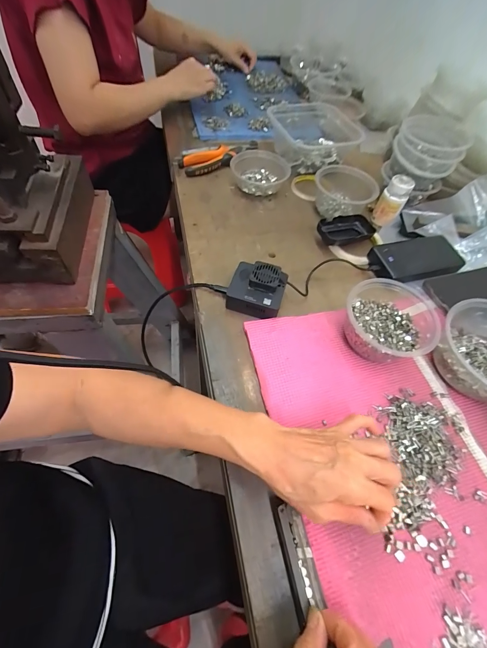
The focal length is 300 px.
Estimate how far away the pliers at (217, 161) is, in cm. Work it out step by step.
Edge pixels: (177, 162), (258, 148)
Physical size across the line of sight ≈ 17.5 cm
Apparent size = sqrt((258 - 177)^2 + (162 - 148)^2) = 82 px
Depth = focal length * physical size / apparent size = 300 * 17.5 / 82 = 64.0 cm
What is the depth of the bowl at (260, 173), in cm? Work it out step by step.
Edge pixels: (231, 173), (291, 173)
Physical size across the line of sight ≈ 11.7 cm
Apparent size = 291 - 231 = 60 px
Depth = focal length * physical size / apparent size = 300 * 11.7 / 60 = 58.5 cm
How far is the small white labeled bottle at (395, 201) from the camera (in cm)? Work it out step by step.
Edge pixels: (407, 176), (376, 227)
Physical size across the line of sight ≈ 11.1 cm
Apparent size = sqrt((407 - 376)^2 + (227 - 176)^2) = 60 px
Depth = focal length * physical size / apparent size = 300 * 11.1 / 60 = 55.5 cm
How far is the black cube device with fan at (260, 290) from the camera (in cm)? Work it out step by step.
Edge pixels: (226, 288), (281, 303)
Physical size across the line of sight ≈ 8.3 cm
Apparent size = sqrt((281 - 226)^2 + (303 - 288)^2) = 57 px
Depth = focal length * physical size / apparent size = 300 * 8.3 / 57 = 43.7 cm
